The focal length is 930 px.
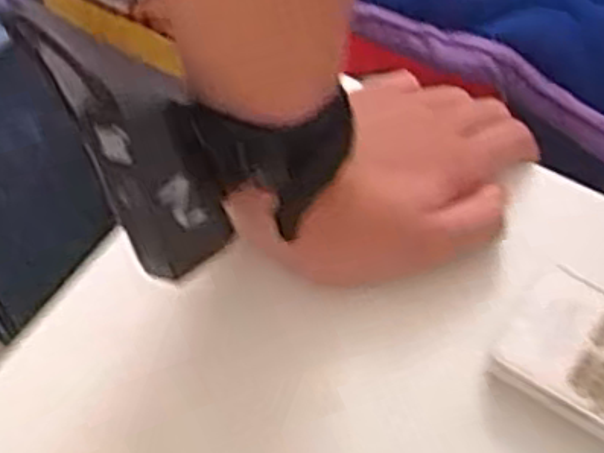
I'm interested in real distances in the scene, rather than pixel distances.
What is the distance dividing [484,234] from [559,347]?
5.7 cm

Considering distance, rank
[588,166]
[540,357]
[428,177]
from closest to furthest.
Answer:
[540,357] < [428,177] < [588,166]

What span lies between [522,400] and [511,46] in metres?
0.197

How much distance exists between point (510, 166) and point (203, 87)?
16.5cm

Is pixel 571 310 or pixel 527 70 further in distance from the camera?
pixel 527 70

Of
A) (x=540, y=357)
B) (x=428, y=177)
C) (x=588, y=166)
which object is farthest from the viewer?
(x=588, y=166)

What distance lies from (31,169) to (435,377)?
359 millimetres

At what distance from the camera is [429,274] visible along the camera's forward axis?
37.6 cm

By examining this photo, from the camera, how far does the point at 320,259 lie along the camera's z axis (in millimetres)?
387

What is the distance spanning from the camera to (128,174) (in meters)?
0.315

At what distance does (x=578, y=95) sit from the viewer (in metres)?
0.457

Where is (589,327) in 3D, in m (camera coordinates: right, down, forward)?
(0.115, 0.040, 0.361)

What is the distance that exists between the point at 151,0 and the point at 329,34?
365mm

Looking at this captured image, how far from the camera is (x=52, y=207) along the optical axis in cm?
63.4

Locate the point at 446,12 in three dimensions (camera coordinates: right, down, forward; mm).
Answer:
(76, -112, 487)

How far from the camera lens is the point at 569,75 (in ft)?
1.507

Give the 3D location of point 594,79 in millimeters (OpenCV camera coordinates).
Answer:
(146, -74, 458)

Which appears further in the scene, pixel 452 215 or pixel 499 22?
pixel 499 22

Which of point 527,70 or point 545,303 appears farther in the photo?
point 527,70

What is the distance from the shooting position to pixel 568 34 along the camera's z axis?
0.467m

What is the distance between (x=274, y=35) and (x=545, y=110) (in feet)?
0.735

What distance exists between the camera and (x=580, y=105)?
45.0 centimetres

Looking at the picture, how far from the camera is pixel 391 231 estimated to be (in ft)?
1.250
